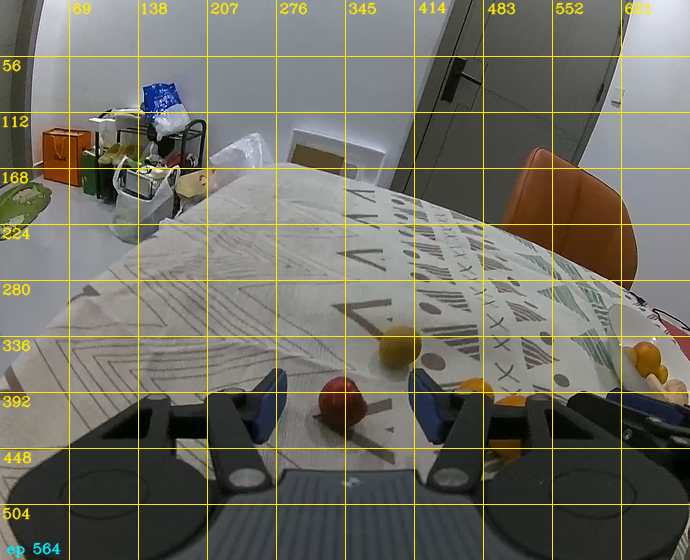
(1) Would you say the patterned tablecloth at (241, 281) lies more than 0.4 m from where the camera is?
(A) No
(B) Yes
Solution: (A) No
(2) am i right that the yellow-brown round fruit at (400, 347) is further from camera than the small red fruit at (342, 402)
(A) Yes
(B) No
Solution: (A) Yes
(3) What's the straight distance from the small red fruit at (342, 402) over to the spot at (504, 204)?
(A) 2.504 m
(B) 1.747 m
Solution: (B) 1.747 m
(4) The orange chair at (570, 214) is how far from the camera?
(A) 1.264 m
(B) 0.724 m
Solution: (B) 0.724 m
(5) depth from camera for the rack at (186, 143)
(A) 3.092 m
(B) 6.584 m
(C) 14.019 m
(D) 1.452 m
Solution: (D) 1.452 m
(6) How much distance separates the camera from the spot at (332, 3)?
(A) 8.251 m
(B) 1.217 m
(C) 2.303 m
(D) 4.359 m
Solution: (B) 1.217 m
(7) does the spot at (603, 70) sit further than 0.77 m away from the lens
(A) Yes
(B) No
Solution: (A) Yes
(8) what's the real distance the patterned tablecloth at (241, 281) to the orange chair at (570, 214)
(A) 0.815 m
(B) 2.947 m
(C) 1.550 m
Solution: (A) 0.815 m
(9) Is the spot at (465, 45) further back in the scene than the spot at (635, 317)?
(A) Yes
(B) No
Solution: (A) Yes
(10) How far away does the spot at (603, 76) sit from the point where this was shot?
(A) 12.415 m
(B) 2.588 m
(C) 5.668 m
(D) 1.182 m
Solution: (D) 1.182 m
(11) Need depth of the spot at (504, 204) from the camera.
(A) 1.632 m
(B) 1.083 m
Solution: (A) 1.632 m
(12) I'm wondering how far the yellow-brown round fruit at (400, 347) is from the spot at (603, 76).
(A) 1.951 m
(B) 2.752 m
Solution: (A) 1.951 m
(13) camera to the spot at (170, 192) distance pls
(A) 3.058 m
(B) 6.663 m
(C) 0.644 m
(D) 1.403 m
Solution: (D) 1.403 m
